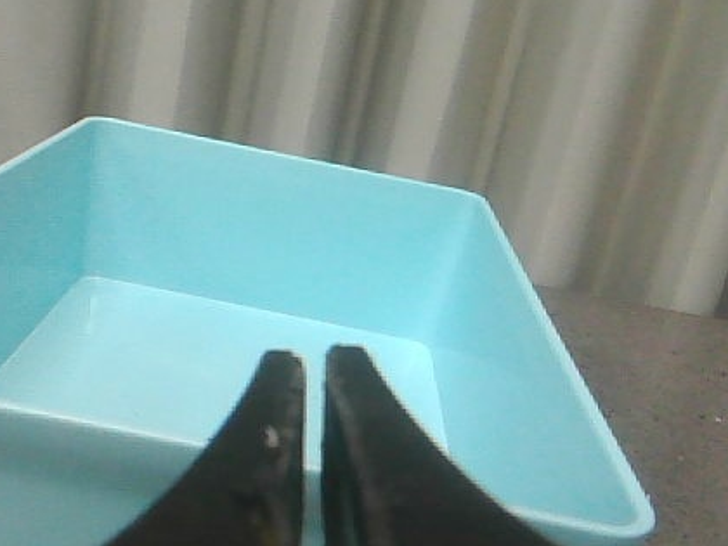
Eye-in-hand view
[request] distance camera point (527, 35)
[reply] It's 69.4 cm away.
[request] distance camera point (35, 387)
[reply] It's 39.9 cm away.
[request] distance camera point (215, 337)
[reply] It's 49.0 cm away.
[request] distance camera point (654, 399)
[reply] It's 57.4 cm away.
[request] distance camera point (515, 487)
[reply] It's 32.7 cm away.
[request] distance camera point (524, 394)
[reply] It's 33.9 cm away.
